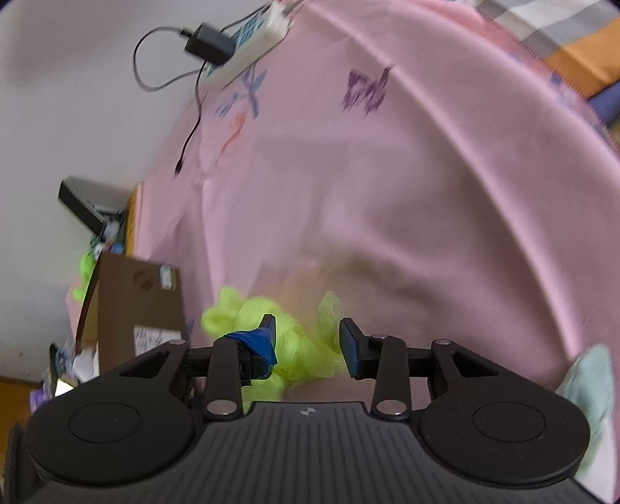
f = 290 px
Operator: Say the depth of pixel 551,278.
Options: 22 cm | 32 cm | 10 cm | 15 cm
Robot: 10 cm
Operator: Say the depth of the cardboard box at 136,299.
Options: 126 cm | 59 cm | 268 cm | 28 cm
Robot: 28 cm
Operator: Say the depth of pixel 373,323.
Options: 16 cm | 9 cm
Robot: 16 cm
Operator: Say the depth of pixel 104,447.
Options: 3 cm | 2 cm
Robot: 3 cm
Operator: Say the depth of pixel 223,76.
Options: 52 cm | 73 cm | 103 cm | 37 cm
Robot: 37 cm
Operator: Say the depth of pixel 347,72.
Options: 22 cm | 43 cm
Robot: 22 cm
